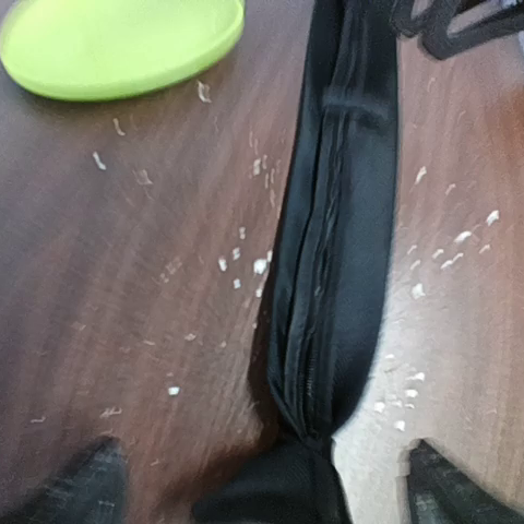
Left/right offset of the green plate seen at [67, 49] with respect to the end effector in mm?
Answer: 118 millimetres to the left to line up with the green plate seen at [67, 49].
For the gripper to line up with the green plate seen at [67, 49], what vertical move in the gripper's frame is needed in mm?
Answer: That's 137 millimetres up, gripper frame.
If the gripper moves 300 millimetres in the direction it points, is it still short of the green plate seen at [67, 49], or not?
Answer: no
